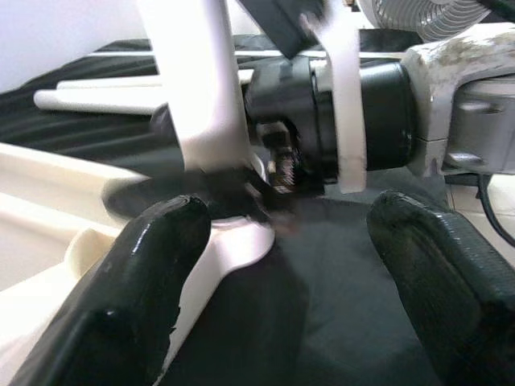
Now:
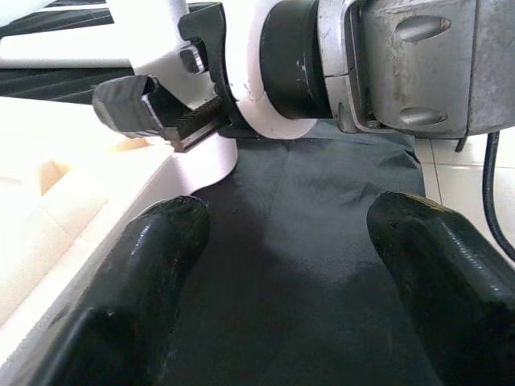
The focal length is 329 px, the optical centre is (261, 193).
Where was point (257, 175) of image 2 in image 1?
[295, 250]
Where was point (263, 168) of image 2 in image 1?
[300, 243]
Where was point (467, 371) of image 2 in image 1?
on the gripper
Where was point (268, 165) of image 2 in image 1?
[305, 240]
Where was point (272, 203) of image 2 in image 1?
[309, 283]
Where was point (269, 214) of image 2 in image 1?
[306, 294]
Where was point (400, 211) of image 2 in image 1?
on the gripper
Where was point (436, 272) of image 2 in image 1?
on the gripper
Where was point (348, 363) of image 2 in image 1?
out of view
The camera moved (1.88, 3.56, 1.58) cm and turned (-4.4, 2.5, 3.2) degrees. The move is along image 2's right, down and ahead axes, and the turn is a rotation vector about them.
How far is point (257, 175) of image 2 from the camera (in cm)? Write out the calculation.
In image 1: (295, 250)
Lens distortion: small
Without the rotation = (295, 250) rotated by (4.4, -2.5, -3.2) degrees = (283, 223)
Parallax in y = 223 − 175 = 48 px
Pixels from centre = 223 − 193 = 30 px
Depth = (focal length × move down − pixels from centre × move ahead) ÷ parallax = (329 × 3.56 − 30 × 1.58) ÷ 48 = (1171.24 − 47.4) ÷ 48 = 1123.84 ÷ 48 = 23.4 cm
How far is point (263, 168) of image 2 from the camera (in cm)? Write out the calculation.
In image 1: (300, 243)
Lens distortion: small
Without the rotation = (300, 243) rotated by (4.4, -2.5, -3.2) degrees = (287, 215)
Parallax in y = 215 − 168 = 47 px
Pixels from centre = 215 − 193 = 22 px
Depth = (focal length × move down − pixels from centre × move ahead) ÷ parallax = (329 × 3.56 − 22 × 1.58) ÷ 47 = (1171.24 − 34.76) ÷ 47 = 1136.48 ÷ 47 = 24.2 cm
